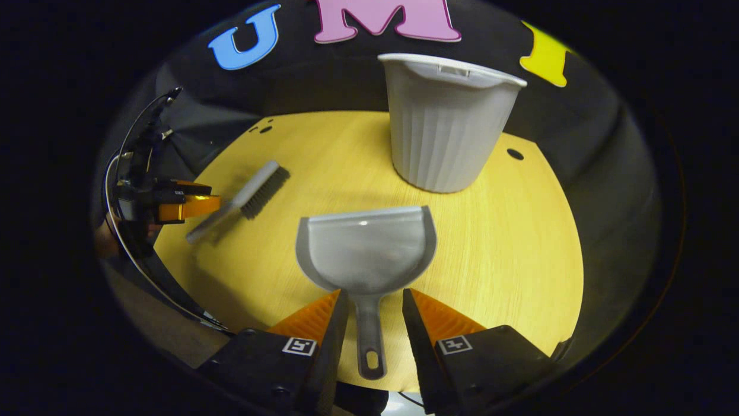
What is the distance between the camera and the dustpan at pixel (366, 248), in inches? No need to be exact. I'd estimate 10 inches.
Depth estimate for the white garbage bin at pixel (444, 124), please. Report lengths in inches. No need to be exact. Looks like 7 inches.
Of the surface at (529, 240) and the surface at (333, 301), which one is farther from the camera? The surface at (529, 240), I'd say.
